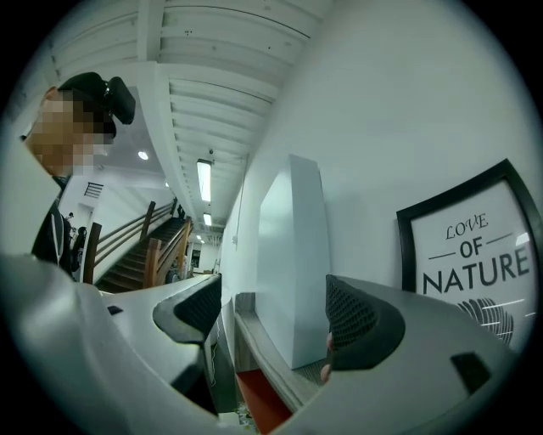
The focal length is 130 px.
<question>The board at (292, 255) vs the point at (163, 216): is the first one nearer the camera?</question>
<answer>yes</answer>
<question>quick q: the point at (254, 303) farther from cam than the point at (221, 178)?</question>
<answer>no</answer>
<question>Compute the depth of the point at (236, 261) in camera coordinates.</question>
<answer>1.22 m</answer>
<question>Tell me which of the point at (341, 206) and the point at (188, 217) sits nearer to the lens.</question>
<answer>the point at (341, 206)</answer>
